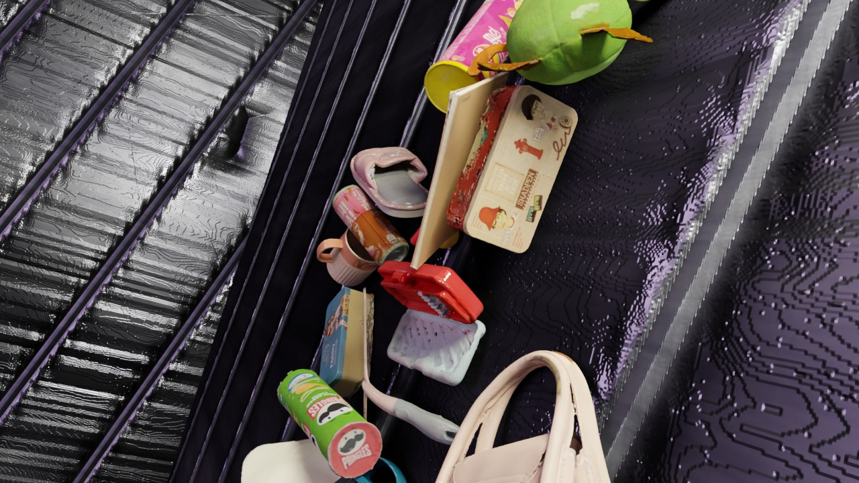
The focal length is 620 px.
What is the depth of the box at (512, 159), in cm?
68.0
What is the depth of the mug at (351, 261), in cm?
105.9
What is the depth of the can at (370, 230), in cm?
98.8
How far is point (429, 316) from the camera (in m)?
0.71
